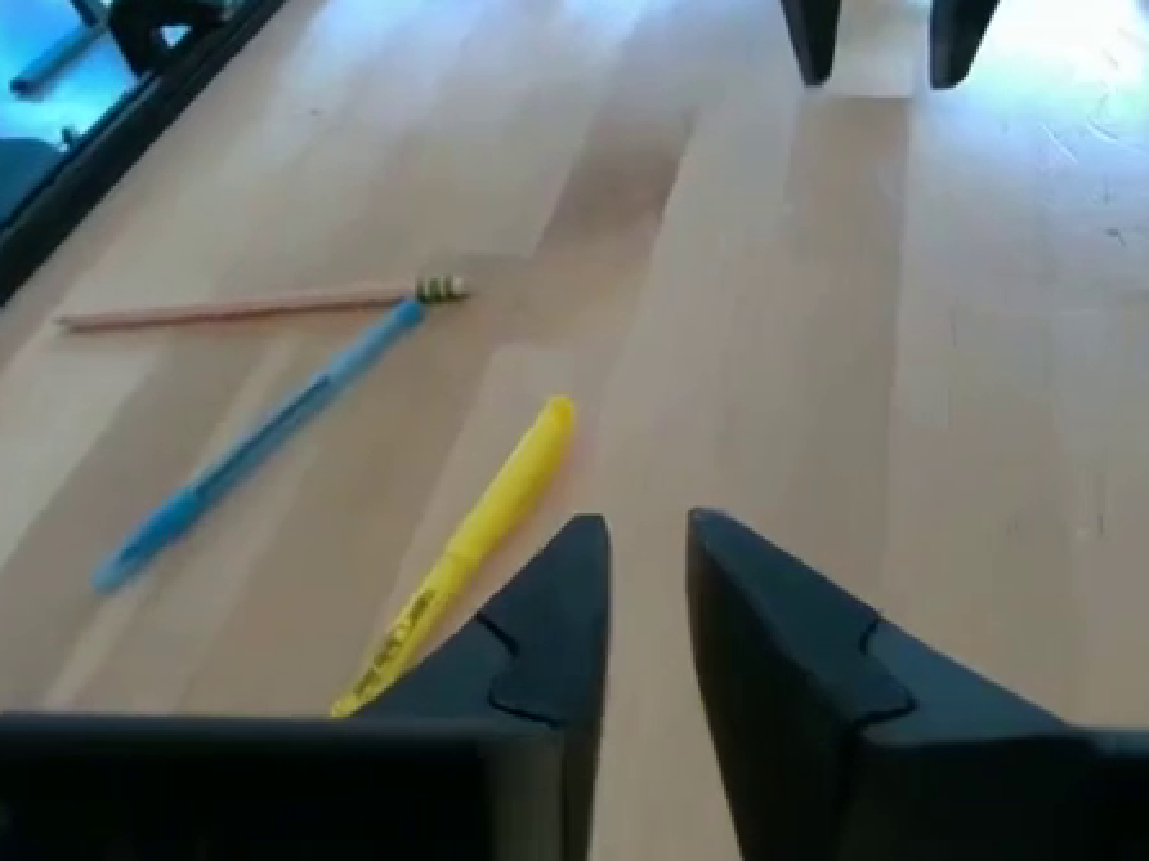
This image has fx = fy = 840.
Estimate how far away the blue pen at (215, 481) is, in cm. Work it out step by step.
Actual span ≈ 15.2 cm
Opposite edges: (99, 586), (415, 301)
Apparent span = √((415 - 99)² + (586 - 301)²) = 426 px
Depth = focal length × actual span / apparent span = 840 × 15.2 / 426 = 30.0 cm
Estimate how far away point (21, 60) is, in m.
2.79
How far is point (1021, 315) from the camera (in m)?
0.29
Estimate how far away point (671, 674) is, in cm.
22.9
